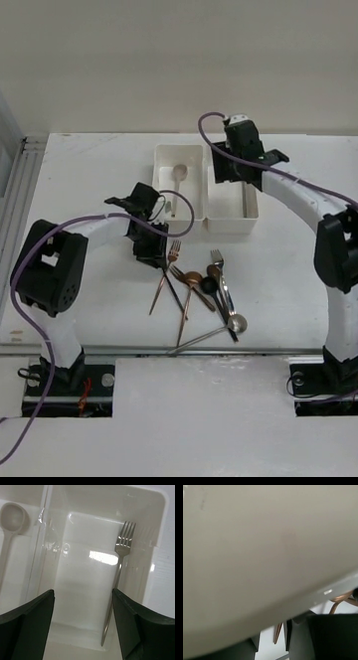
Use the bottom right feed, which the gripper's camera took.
Along the camera's viewing axis, the copper handle at (277,633) is 8.7 inches out.
The arm's lateral step to align the jaws with the copper handle at (277,633) is 0.3 inches to the right.
